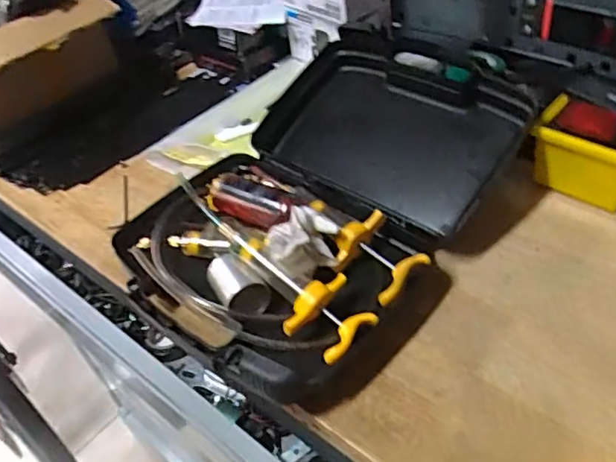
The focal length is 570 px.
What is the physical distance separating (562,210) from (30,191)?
587 millimetres

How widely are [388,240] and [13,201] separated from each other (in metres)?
0.441

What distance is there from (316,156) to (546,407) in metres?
0.359

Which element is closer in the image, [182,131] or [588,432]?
[588,432]

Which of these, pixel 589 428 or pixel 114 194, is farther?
pixel 114 194

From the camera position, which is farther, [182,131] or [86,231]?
[182,131]

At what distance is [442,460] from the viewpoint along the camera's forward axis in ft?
1.314

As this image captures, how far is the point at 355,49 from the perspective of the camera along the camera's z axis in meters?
0.658

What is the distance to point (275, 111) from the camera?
2.296 ft

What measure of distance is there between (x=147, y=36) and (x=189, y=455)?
754 millimetres

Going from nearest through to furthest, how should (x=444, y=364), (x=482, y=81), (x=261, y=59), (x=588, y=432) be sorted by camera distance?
(x=588, y=432), (x=444, y=364), (x=482, y=81), (x=261, y=59)

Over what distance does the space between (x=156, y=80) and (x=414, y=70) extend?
0.408m

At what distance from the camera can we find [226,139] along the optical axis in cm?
69.7

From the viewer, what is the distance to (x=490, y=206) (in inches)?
21.52

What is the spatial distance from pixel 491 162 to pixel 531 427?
258 mm

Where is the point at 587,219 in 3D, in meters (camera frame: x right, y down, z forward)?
(0.272, -0.011, 0.543)

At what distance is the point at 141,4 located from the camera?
818 millimetres

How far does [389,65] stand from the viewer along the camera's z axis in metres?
0.637

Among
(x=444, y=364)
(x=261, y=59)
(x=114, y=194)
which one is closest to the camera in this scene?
(x=444, y=364)

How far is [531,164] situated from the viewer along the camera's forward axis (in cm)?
57.8

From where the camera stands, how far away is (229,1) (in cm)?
81.8

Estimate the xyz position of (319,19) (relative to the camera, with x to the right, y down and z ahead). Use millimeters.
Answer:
(15, -263, 710)

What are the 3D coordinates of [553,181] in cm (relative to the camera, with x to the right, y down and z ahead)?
(24.7, -5.0, 56.4)
